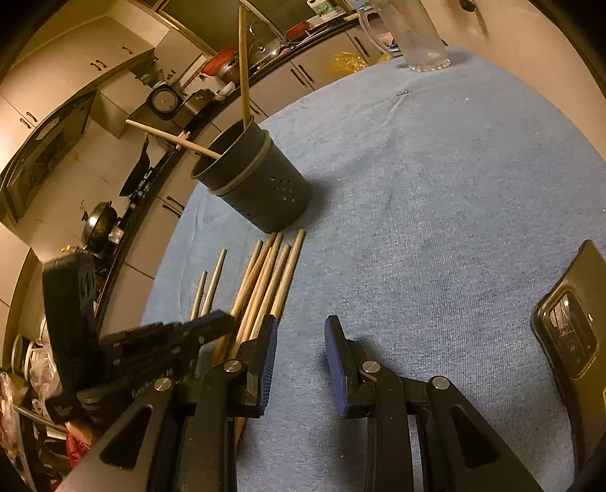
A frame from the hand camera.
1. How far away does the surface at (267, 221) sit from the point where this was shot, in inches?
roughly 8.8 in
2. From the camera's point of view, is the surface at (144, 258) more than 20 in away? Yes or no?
yes
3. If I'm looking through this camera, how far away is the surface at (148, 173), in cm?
roughly 117.5 cm
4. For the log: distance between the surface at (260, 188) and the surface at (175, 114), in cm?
roughly 167.9 cm
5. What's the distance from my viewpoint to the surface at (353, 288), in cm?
roughly 15.6 cm
